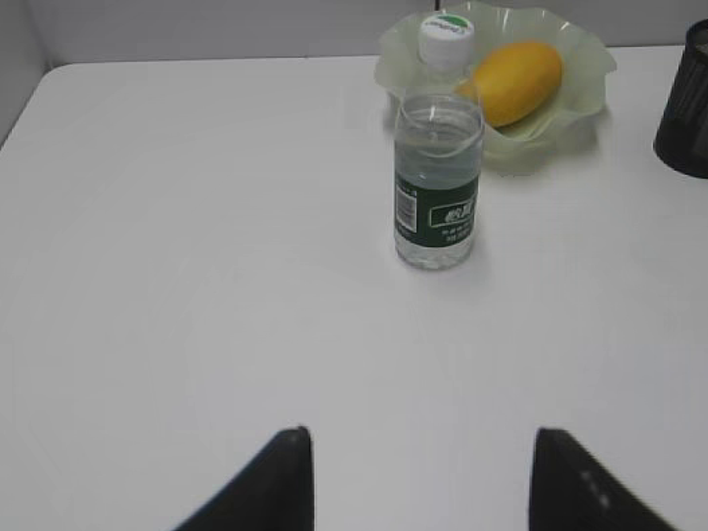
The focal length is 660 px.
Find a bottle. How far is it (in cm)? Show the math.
Pixel: (439, 117)
Opposite edges: (395, 141), (481, 142)
Size in pixels = √((481 − 395)² + (142 − 141)²) = 86 px
Real size ≈ 5.4 cm
Depth = focal length × real size / size in pixels = 660 × 5.4 / 86 = 41.4 cm
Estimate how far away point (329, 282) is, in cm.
47.4
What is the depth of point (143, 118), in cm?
61.1
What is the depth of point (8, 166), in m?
0.561
